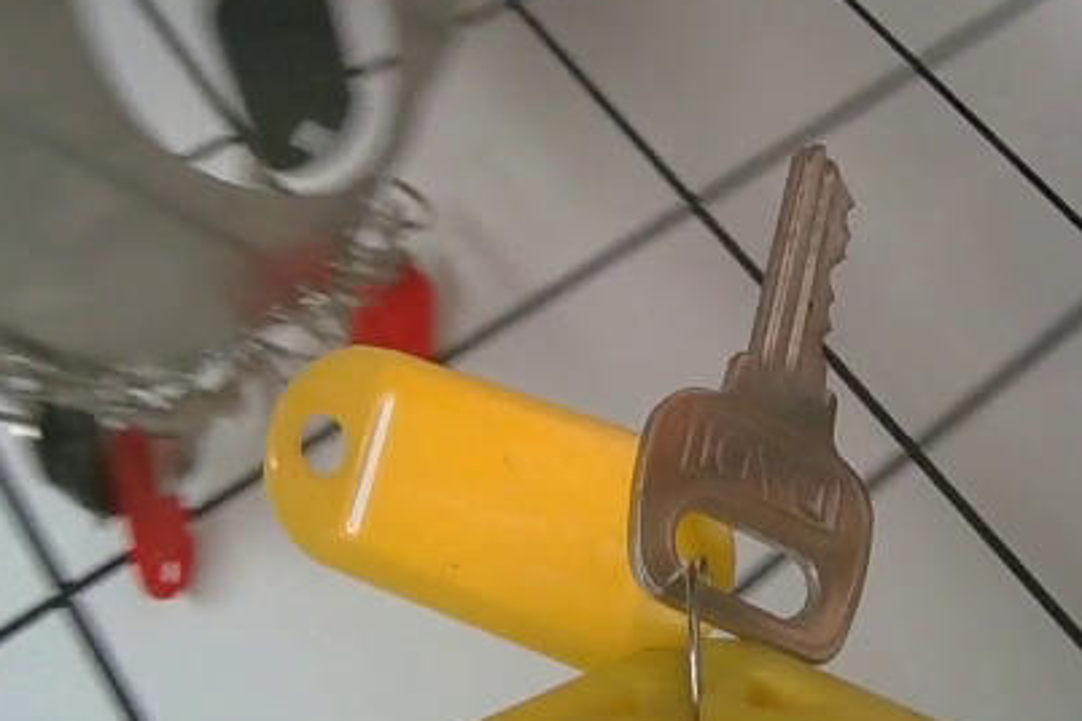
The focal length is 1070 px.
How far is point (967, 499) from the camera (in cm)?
29.7
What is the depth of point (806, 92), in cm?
35.6
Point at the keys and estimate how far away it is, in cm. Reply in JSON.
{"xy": [754, 472], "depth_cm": 9.5}
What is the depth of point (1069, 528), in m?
0.30
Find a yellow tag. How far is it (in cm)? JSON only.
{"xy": [445, 496], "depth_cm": 9.9}
